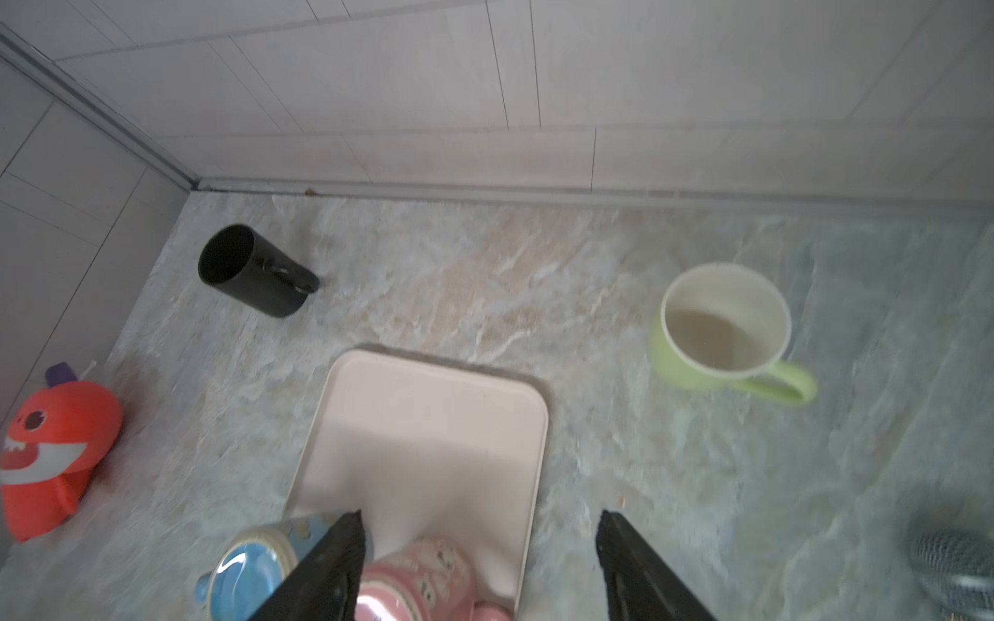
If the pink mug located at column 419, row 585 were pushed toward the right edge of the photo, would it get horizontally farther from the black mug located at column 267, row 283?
Yes.
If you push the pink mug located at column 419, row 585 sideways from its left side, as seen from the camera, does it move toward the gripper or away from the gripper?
Toward the gripper.
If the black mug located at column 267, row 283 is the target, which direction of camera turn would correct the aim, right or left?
Left.
